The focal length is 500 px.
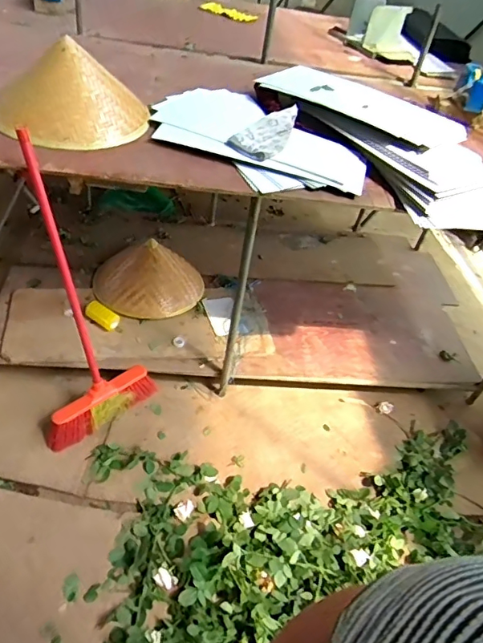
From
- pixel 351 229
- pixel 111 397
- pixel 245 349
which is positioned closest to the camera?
pixel 111 397

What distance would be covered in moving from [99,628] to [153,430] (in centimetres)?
56.7

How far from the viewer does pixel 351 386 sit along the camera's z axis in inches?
70.12

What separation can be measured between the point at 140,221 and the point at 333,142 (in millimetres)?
1042

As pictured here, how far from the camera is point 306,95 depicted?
60.11 inches

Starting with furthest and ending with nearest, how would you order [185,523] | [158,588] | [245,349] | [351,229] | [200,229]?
[351,229] > [200,229] > [245,349] > [185,523] > [158,588]

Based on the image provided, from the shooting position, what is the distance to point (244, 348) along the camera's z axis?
1.750 metres

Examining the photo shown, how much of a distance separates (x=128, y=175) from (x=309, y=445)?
3.338ft

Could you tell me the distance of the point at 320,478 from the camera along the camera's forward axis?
1.590m

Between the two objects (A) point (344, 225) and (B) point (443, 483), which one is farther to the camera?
(A) point (344, 225)

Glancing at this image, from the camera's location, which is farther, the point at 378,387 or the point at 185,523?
the point at 378,387

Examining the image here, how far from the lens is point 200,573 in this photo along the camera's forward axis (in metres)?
1.267

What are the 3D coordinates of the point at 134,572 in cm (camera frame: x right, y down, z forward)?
(-27.6, 64.7, 129.9)

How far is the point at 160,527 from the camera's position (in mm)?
1382

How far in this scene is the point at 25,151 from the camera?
107.8cm

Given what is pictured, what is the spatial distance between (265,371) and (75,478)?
2.246 ft

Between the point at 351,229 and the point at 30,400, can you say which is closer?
the point at 30,400

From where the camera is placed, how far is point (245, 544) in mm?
1310

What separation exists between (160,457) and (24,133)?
96.6 cm

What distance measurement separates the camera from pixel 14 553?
1.312 meters

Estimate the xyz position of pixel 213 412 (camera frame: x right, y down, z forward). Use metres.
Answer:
(-0.092, 0.303, 1.682)

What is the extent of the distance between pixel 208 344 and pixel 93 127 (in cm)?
79.0

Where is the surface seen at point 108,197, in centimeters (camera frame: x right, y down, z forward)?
(-63.7, -59.4, 242.1)
